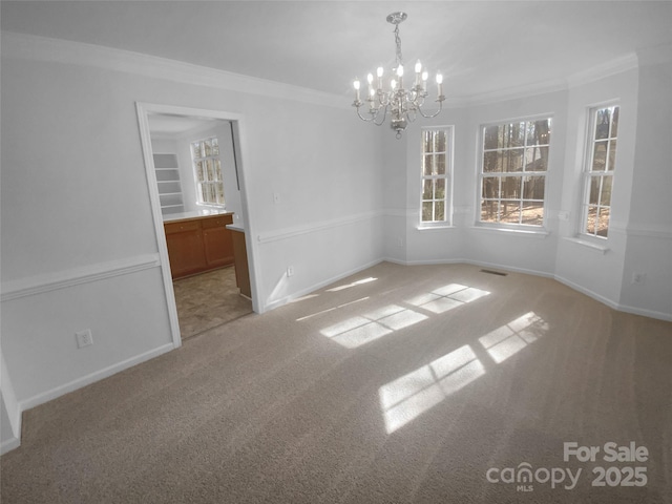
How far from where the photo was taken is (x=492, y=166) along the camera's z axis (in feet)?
16.1

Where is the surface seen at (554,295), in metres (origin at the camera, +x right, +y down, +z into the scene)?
(2.56, 0.51, 3.94)

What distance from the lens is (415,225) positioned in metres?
5.29

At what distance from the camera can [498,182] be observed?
4887mm

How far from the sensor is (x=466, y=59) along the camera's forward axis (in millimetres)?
3062

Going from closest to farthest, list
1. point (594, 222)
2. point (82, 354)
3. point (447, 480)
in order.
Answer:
point (447, 480)
point (82, 354)
point (594, 222)

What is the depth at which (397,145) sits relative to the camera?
511cm

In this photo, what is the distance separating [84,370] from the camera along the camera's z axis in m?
2.59

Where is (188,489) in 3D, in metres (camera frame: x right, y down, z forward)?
(-0.75, 1.20, 1.71)

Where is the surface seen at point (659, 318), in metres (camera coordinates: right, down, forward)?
(3.15, 0.65, 3.28)

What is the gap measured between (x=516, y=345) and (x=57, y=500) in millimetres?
3200

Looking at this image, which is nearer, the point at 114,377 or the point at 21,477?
the point at 21,477

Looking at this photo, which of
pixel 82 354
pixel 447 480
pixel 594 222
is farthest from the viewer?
pixel 594 222

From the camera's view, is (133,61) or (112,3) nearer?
(112,3)

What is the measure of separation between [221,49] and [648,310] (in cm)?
459

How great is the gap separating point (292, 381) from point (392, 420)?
812 millimetres

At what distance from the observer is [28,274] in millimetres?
2299

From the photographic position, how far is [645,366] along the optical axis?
2523 mm

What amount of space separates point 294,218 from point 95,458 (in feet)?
9.16

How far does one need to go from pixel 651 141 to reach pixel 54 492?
510 cm

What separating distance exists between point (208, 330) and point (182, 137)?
5096mm

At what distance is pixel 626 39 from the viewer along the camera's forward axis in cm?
275
